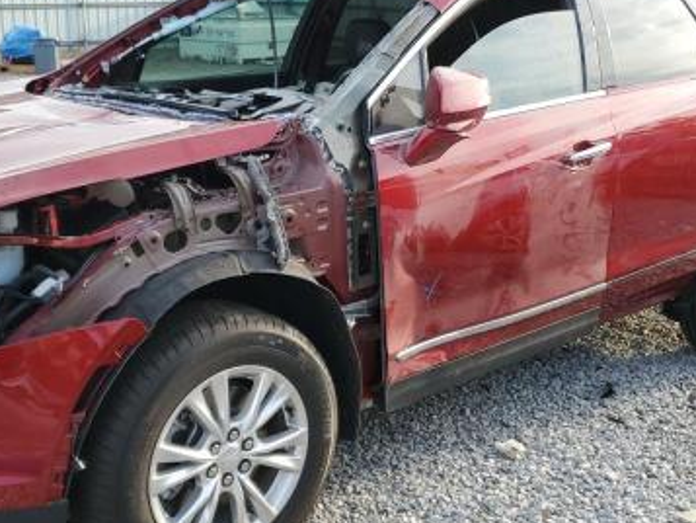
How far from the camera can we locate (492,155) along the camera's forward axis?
11.3ft

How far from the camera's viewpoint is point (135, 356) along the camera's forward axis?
2.60m

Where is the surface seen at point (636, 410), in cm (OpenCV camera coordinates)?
(121, 63, 424)

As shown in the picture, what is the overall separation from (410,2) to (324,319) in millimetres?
1418

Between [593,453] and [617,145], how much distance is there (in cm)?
118

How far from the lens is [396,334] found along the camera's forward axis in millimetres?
3259

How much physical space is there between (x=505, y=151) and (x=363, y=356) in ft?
2.84

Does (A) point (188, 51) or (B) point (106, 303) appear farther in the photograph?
(A) point (188, 51)

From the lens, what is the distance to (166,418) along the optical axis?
2636 millimetres

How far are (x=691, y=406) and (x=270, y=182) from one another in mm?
2319

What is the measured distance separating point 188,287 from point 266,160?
0.55 meters

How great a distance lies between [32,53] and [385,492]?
1676 cm

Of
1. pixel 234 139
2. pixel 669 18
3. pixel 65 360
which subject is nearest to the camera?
pixel 65 360

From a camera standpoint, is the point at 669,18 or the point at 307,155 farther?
the point at 669,18

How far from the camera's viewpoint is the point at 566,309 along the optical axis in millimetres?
3891

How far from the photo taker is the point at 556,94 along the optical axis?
3735 millimetres

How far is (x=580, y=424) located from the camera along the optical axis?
4103mm

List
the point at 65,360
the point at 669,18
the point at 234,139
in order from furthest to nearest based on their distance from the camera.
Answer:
the point at 669,18 → the point at 234,139 → the point at 65,360

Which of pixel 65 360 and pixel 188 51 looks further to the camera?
pixel 188 51

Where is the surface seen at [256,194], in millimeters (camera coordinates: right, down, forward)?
(-266, -194, 2894)

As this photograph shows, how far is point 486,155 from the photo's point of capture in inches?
134

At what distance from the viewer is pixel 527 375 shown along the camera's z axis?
458 centimetres

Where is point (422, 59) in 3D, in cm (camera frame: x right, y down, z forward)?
(24, -67, 335)
